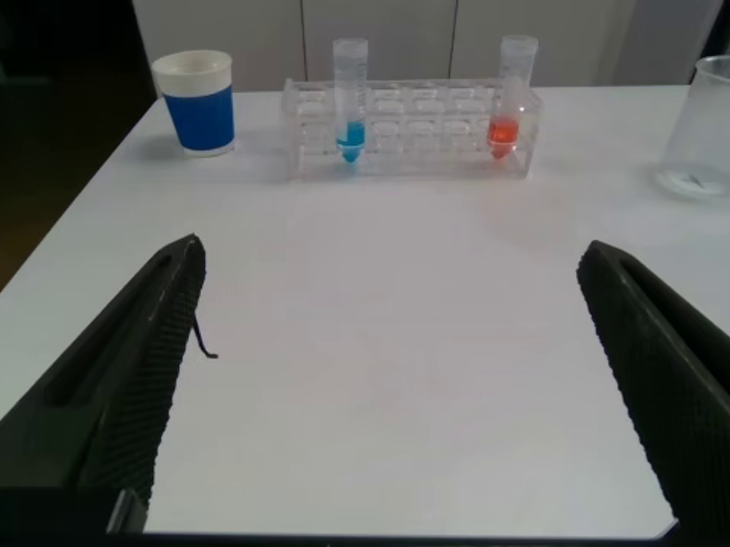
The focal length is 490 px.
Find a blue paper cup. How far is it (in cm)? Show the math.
Location: (199, 119)
Opposite edges: (191, 50), (194, 155)
Span in pixels = √((194 - 191)² + (155 - 50)²) = 105 px
True span ≈ 10.8 cm
Depth = focal length · true span / span in pixels = 490 · 10.8 / 105 = 50.4 cm
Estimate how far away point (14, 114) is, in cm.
260.1
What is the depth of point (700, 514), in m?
0.074
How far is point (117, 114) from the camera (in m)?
2.577
